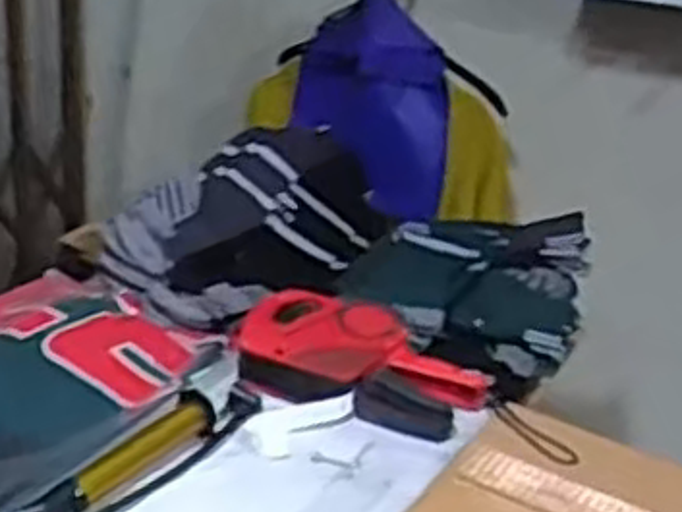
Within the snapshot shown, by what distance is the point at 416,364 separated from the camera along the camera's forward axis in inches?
42.50

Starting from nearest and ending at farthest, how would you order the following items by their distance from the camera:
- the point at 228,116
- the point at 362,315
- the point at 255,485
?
the point at 255,485, the point at 362,315, the point at 228,116

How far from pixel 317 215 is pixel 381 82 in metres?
0.335

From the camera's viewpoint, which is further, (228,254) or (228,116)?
(228,116)

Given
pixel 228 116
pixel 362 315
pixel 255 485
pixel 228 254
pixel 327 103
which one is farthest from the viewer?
pixel 228 116

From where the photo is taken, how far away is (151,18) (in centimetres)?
218.3

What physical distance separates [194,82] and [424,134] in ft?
1.989

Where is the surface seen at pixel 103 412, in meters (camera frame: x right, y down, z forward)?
(-0.210, 0.139, 1.052)

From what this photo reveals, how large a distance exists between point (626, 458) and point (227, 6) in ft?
4.441

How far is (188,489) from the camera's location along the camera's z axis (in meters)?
0.967

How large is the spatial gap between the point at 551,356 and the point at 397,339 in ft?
0.981

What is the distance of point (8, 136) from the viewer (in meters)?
2.284

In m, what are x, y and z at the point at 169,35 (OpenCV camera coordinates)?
(-0.316, -0.406, 2.185)

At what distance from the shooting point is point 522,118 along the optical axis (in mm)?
2265

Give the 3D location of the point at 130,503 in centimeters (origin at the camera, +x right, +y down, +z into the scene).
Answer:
(-16.5, 19.3, 93.2)

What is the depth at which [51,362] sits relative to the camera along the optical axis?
108.8 centimetres

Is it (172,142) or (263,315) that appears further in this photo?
(172,142)

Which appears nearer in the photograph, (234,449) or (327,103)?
(234,449)

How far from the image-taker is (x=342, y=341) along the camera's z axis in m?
1.087

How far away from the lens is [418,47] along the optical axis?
1.727m

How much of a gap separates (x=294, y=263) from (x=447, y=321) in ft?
0.725

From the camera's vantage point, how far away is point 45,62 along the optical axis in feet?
7.544

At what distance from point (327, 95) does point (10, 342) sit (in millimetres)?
753
